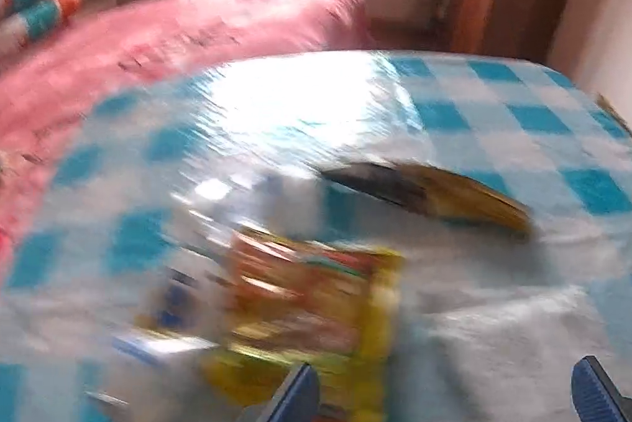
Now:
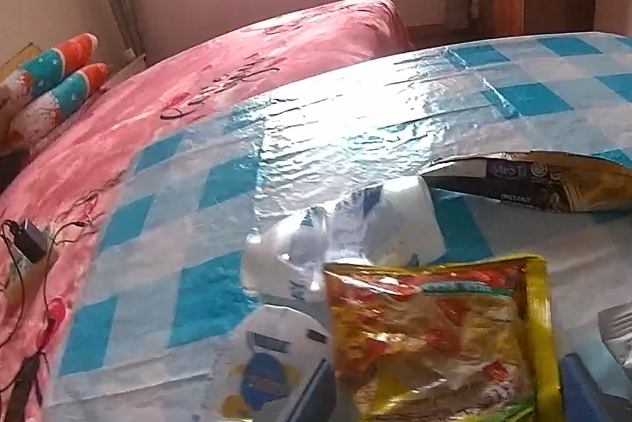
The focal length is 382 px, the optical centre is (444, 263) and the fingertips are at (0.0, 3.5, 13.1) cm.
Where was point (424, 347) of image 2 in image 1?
[288, 299]
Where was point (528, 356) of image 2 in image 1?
[362, 323]
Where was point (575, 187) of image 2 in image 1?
[437, 197]
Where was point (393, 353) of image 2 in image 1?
[265, 298]
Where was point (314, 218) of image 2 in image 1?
[228, 188]
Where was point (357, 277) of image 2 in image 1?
[254, 239]
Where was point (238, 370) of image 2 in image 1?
[157, 298]
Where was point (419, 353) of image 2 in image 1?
[284, 302]
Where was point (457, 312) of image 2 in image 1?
[319, 280]
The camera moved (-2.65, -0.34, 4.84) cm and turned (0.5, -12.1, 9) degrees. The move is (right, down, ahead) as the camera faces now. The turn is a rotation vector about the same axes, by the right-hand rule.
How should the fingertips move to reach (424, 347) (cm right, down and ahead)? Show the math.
Match in image 1: (288, 299)
Lens distortion: too large to triangulate
Estimated depth ≈ 11.4 cm
Right of the camera = (x − centre x) × depth ÷ focal length = (424 − 444) × 11.4 ÷ 382 = -0.6 cm
Down from the camera = (y − centre y) × depth ÷ focal length = (347 − 263) × 11.4 ÷ 382 = 2.5 cm
Offset = (right, down, depth) − fingertips = (-0.6, 2.5, 11.4) − (0.0, 3.5, 13.1) = (-0.6, -1.0, -1.7) cm
Between the fingers? maybe
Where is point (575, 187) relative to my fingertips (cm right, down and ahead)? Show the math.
Match in image 1: (437, 197)
Lens distortion: too large to triangulate
Estimated depth ≈ 18.2 cm
Right of the camera ≈ 6.6 cm
Down from the camera ≈ -3.9 cm
Offset = (right, down, depth) − fingertips = (6.6, -3.9, 18.2) − (0.0, 3.5, 13.1) = (6.6, -7.4, 5.1) cm
Between the fingers? no
